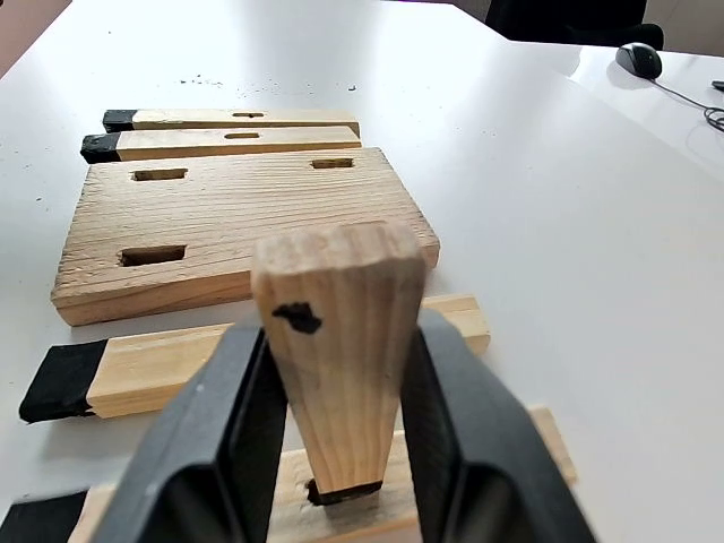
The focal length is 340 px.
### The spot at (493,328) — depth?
0.221 metres or so.

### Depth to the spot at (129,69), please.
I'd estimate 0.417 metres.

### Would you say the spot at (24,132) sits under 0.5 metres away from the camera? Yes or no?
Yes

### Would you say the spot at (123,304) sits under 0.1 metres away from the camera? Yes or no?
No

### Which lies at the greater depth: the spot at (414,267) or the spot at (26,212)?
The spot at (26,212) is further away.

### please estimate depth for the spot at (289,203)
The camera is 0.249 metres from the spot at (289,203).

